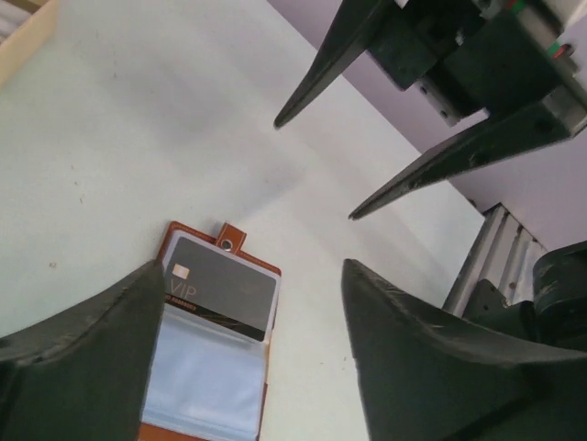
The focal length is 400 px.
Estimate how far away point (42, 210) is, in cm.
27.6
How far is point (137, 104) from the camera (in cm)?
37.7
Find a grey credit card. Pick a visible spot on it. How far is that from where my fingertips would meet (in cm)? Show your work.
Where the fingertips would meet: at (253, 269), depth ≈ 14.9 cm
Grey credit card: at (221, 287), depth ≈ 29.2 cm
Forward = object depth − fingertip depth = 29.2 − 14.9 = 14.3 cm
Right of the fingertips ≈ -2.5 cm
Down from the fingertips ≈ 3.0 cm
Straight-line distance = √(forward² + right² + down²) = √(14.3² + (-2.5)² + 3.0²) = 14.8 cm
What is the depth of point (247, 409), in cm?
25.5
